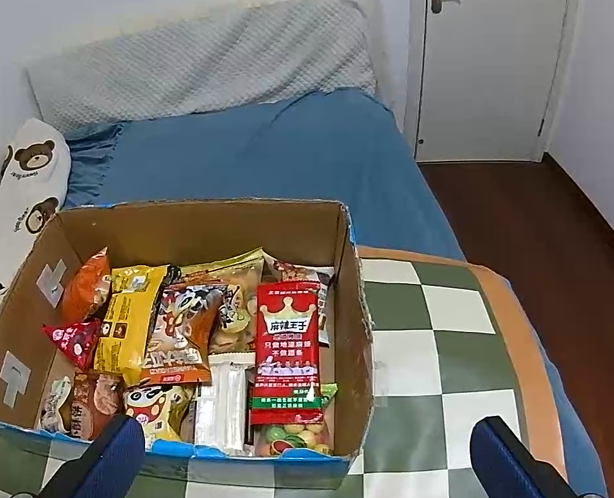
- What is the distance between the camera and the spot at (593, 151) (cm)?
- 161.0 centimeters.
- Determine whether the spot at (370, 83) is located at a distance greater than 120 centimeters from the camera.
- Yes.
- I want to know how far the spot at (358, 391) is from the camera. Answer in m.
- 0.284 meters.
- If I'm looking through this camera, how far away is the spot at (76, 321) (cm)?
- 36.6 centimeters.
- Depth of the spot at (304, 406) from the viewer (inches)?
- 12.3 inches.
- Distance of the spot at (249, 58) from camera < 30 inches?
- No.
